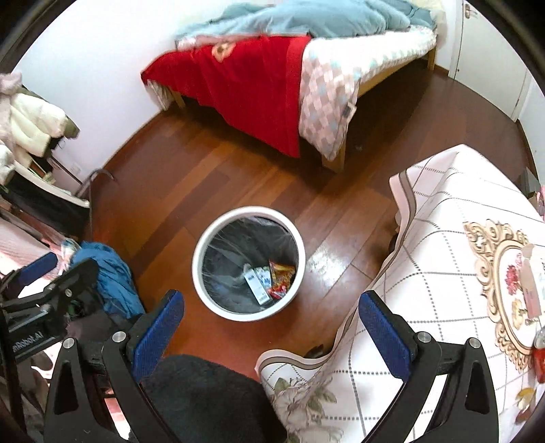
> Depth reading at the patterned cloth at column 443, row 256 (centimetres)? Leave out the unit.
18.5
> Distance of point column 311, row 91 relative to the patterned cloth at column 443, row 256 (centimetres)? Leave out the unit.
50.1
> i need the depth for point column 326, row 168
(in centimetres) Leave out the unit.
79.6
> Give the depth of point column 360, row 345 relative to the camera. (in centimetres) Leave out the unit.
18.3
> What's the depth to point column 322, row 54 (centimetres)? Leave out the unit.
38.2
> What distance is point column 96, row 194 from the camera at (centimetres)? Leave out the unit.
114.2
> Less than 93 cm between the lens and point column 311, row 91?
Yes
